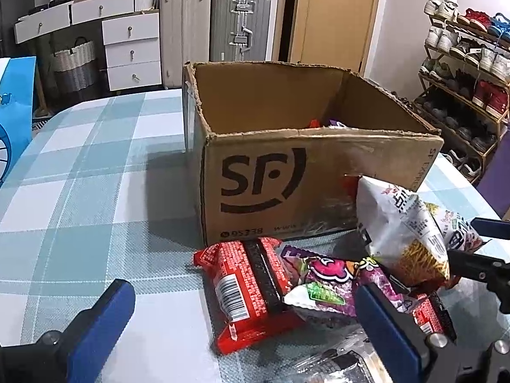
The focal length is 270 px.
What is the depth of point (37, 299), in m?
0.203
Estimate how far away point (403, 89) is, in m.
2.360
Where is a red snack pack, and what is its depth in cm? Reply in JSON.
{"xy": [246, 273], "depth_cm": 21.7}
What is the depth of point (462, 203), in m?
0.348
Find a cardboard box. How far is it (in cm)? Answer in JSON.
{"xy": [265, 173], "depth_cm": 21.1}
